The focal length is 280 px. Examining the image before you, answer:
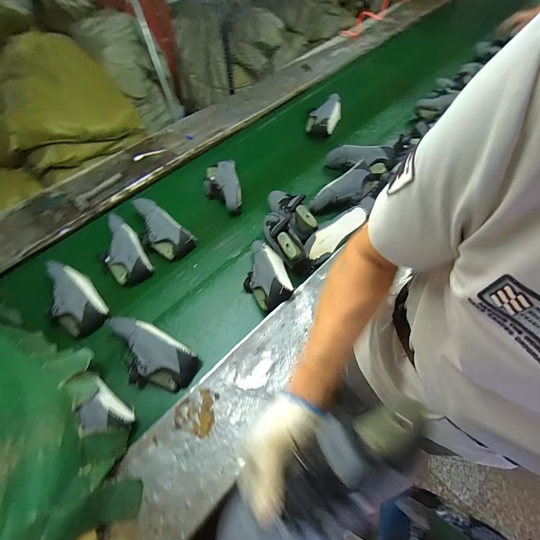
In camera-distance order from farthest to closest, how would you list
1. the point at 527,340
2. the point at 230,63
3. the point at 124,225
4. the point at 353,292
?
the point at 230,63 > the point at 124,225 > the point at 353,292 > the point at 527,340

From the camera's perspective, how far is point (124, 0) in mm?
1806

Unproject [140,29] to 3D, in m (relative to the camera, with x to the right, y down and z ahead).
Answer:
(-0.790, -1.461, 1.739)

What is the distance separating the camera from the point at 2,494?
43.3 centimetres

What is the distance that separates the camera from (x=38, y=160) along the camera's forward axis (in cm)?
157.9

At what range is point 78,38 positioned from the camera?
1.846 meters

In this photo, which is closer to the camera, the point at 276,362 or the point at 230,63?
the point at 276,362

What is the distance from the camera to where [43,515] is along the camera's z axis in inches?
17.75

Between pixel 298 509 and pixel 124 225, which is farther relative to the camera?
pixel 124 225

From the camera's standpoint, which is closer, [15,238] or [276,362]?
[276,362]

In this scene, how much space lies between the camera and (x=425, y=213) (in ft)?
0.764

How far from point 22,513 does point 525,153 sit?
0.752 m

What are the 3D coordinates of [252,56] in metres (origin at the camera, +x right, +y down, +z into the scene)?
(-0.136, -1.616, 2.169)

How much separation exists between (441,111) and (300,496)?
1.552 meters

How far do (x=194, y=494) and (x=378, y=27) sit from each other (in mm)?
2325

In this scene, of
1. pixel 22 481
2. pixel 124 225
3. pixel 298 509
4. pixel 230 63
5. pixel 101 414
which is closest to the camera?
pixel 298 509

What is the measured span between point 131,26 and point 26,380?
6.721 feet

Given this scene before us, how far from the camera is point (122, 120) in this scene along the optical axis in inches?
65.22

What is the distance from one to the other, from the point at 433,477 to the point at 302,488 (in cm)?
132.1

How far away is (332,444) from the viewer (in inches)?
11.14

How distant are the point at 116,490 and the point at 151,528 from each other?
10.7 cm

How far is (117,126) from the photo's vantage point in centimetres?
166.6

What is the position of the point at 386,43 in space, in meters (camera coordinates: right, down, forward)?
(0.664, -1.294, 1.651)
